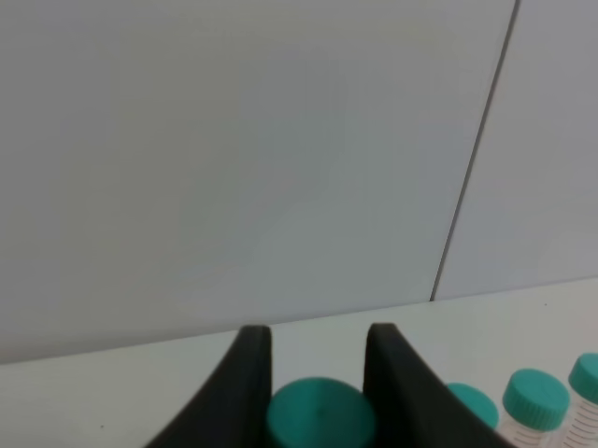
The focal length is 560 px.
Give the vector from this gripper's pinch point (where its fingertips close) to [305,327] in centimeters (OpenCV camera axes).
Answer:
(-0.3, 4.4, 30.0)

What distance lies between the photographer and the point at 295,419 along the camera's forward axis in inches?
4.02

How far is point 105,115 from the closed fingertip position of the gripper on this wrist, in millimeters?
236

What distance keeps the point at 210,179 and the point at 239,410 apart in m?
0.276

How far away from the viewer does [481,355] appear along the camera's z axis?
0.420 metres

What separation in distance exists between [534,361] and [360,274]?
0.465ft

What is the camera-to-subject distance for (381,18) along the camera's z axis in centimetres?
35.2

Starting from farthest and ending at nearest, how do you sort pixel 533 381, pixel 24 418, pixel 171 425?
pixel 24 418 > pixel 533 381 > pixel 171 425

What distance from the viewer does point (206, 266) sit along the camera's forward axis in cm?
38.0

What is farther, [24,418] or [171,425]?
[24,418]

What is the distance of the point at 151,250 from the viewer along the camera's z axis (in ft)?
1.175

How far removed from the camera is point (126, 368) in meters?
0.353

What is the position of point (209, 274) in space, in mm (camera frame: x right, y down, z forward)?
(-65, 32, 384)

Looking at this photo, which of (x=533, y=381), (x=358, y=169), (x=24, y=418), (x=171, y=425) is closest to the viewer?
(x=171, y=425)

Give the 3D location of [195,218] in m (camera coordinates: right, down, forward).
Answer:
(-0.070, -0.006, 0.361)

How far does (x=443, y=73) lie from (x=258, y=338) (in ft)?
1.057

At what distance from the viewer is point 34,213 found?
0.318 meters

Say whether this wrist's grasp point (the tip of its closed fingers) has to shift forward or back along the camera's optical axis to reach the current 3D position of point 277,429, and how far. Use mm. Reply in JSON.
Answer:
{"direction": "back", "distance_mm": 25}

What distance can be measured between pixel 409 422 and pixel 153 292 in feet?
1.016

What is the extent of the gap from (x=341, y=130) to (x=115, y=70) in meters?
0.146

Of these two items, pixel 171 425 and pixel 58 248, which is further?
pixel 58 248

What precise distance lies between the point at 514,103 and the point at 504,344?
0.602ft

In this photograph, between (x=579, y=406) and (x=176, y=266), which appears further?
(x=176, y=266)

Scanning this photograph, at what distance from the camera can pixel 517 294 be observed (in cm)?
52.2

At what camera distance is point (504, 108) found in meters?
0.426

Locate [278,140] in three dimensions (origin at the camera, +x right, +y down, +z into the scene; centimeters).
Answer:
(-1.7, -5.6, 36.1)

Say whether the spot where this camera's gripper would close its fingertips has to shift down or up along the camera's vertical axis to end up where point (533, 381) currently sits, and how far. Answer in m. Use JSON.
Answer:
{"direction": "down", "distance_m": 0.026}
